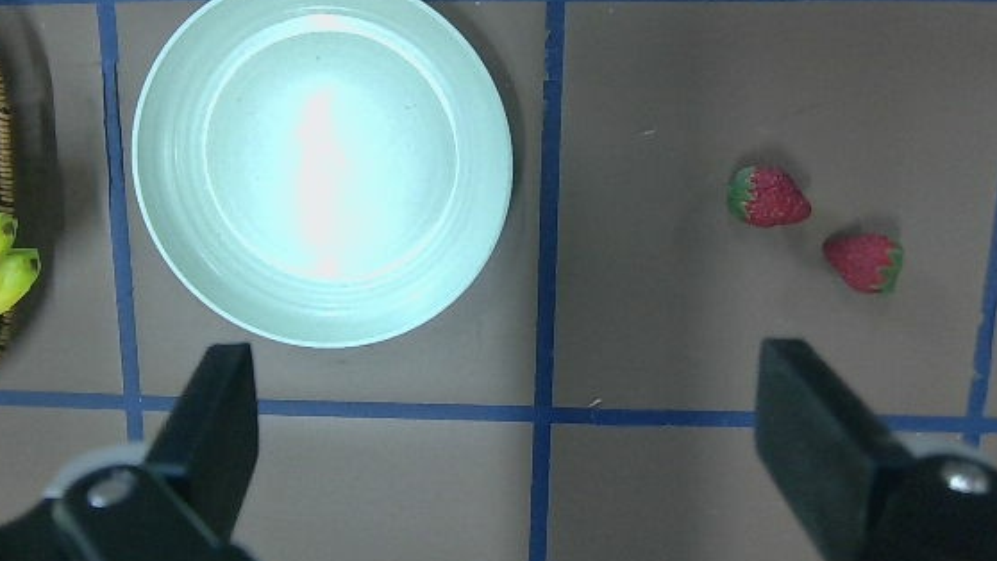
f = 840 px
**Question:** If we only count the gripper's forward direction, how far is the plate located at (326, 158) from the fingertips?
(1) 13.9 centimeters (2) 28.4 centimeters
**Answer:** (2) 28.4 centimeters

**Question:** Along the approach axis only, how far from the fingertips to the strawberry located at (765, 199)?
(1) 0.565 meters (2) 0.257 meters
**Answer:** (2) 0.257 meters

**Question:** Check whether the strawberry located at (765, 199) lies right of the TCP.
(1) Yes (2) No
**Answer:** (1) Yes

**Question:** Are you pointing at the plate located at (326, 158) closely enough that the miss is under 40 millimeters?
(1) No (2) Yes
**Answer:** (1) No

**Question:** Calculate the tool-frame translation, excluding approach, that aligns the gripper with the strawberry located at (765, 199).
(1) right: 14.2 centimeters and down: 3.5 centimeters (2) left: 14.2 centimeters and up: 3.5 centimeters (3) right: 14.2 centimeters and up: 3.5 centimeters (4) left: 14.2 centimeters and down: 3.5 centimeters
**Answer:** (1) right: 14.2 centimeters and down: 3.5 centimeters

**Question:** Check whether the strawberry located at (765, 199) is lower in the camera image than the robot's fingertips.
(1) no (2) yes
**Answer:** (1) no

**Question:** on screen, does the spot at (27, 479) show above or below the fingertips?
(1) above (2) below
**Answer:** (2) below

